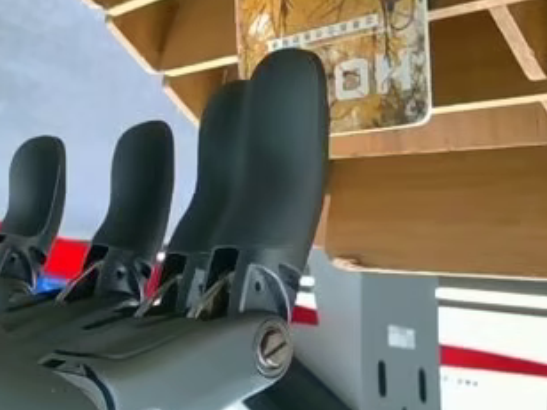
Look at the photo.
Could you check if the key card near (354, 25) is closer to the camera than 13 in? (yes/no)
yes
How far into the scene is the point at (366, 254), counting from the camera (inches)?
9.2 in
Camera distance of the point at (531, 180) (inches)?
8.2 in
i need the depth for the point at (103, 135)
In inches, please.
128.6 in
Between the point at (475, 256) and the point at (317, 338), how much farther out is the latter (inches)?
34.7 in
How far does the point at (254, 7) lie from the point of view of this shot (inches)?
7.2 in
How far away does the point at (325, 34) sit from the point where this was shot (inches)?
6.7 in
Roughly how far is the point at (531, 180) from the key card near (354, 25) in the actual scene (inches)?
2.9 in
